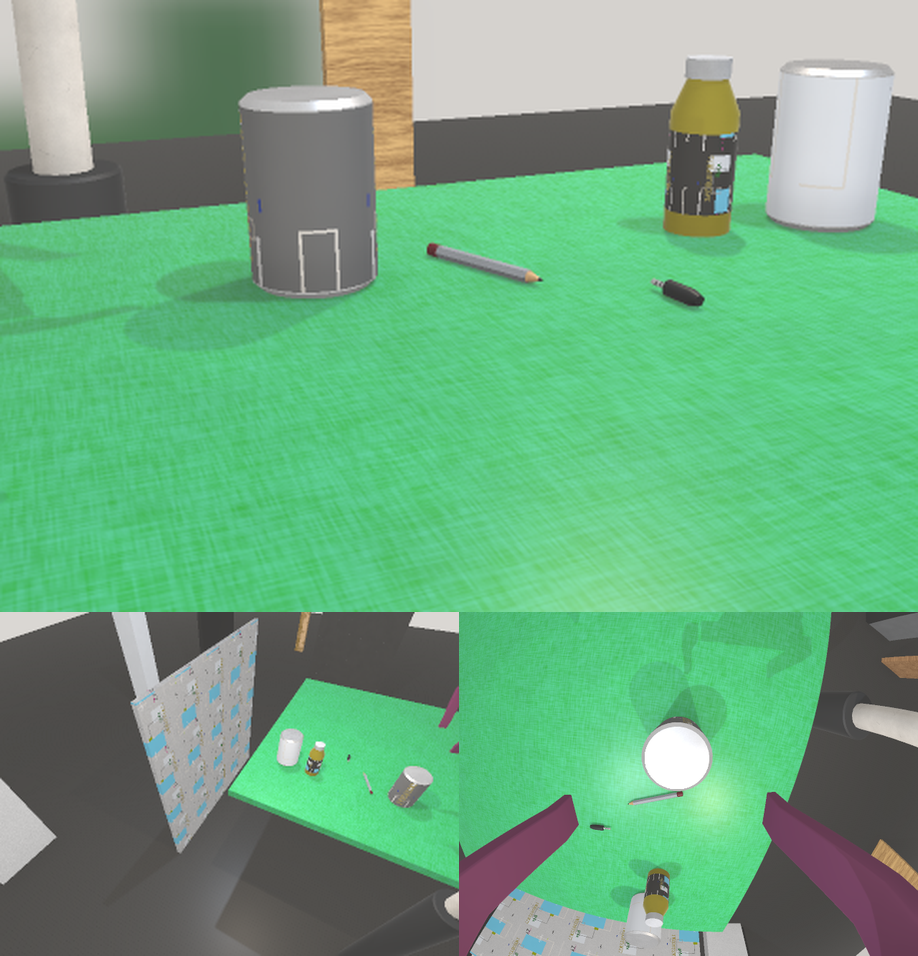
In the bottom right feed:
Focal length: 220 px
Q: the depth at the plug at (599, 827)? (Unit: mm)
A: 362 millimeters
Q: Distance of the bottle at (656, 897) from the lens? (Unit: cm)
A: 34.0 centimeters
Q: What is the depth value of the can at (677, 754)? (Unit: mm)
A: 217 millimeters
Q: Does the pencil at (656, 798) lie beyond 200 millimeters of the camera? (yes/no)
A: Yes
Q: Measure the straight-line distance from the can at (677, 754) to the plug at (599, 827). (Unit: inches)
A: 9.2 inches
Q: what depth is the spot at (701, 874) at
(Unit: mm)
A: 419 millimeters
